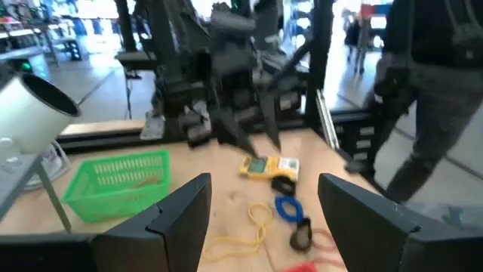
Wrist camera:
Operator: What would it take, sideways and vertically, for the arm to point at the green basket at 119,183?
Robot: left 245mm; down 181mm
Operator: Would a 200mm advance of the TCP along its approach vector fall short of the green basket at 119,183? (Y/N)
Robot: Y
